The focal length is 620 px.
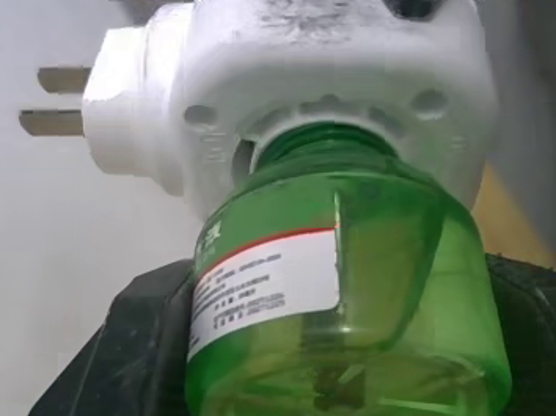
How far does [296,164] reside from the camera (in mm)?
81

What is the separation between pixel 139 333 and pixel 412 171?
0.128 feet

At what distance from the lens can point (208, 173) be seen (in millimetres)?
105

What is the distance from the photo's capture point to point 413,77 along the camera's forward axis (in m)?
0.088

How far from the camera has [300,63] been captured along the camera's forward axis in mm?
88

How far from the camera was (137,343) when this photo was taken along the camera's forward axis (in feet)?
0.226

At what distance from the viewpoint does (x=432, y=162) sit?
0.332 feet

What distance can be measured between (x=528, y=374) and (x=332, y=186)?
0.105 feet

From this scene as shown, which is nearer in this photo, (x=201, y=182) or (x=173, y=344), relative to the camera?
(x=173, y=344)

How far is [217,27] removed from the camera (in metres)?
0.092

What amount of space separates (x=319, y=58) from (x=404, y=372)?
0.044 meters

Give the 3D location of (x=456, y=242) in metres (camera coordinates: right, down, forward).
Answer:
(0.021, 0.004, 0.075)

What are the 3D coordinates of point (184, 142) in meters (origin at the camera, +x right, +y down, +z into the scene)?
(-0.015, -0.011, 0.102)

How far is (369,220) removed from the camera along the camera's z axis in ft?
0.237

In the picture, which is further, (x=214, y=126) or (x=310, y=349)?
(x=214, y=126)

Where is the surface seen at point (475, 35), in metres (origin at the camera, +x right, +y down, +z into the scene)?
(0.029, -0.025, 0.092)

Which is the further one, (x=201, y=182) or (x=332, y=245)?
(x=201, y=182)

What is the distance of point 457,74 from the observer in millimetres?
88

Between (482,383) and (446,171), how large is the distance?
0.043 m

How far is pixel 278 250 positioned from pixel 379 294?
1.2 cm
